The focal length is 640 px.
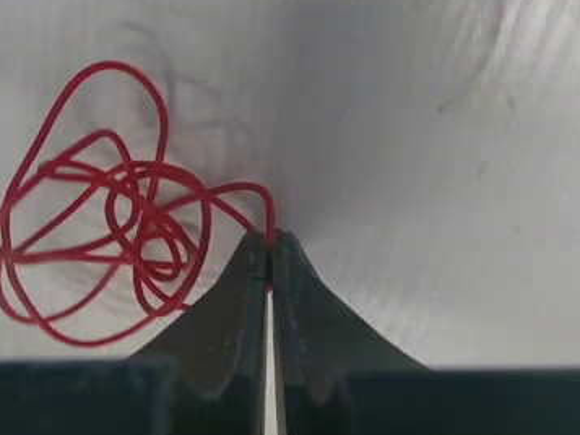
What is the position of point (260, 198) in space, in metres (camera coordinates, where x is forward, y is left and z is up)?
(0.151, 0.007, 0.005)

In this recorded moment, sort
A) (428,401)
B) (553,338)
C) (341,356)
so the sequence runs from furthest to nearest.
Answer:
(553,338), (341,356), (428,401)

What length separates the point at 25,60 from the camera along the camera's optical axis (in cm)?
14.3

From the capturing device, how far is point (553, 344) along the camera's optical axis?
6.27 inches

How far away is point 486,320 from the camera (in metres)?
0.159

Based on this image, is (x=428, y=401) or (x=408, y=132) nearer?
(x=428, y=401)

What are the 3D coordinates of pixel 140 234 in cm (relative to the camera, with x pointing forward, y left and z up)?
(15.9, 3.8, -0.4)

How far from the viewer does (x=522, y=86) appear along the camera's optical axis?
132 mm

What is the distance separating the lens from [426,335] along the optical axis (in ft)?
0.534

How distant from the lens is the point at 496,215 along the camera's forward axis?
0.478 feet

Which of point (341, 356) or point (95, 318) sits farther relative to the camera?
point (95, 318)

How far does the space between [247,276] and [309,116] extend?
0.045m

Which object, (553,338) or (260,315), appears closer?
(260,315)

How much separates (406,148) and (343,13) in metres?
0.033

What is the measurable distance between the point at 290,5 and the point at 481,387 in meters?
0.111

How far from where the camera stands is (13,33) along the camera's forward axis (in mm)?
140

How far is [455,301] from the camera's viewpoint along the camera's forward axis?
157mm

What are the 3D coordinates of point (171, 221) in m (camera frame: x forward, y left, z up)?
(0.156, 0.029, -0.001)

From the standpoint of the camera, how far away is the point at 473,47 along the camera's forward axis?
0.130 m

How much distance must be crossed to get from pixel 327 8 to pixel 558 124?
55 mm

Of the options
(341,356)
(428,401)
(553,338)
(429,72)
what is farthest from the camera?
(553,338)

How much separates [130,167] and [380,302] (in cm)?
7.0

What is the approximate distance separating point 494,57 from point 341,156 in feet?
0.127
